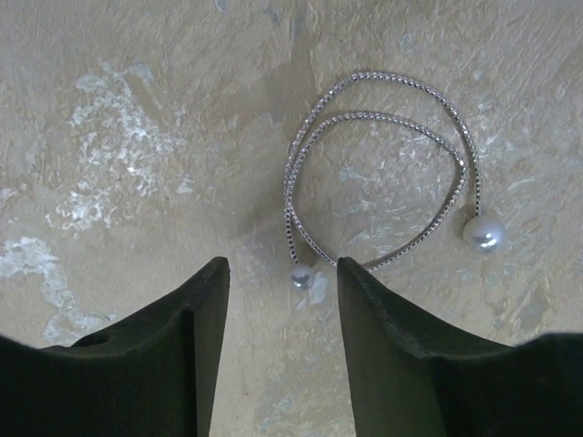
Operator: Please report the distance between the lens and the point at (326, 312). Use cm.
Robot: 18
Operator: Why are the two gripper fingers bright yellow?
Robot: The gripper fingers aren't yellow; they are black.
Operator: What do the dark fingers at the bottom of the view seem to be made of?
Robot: Black plastic or rubber
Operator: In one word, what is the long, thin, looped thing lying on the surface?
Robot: Cord
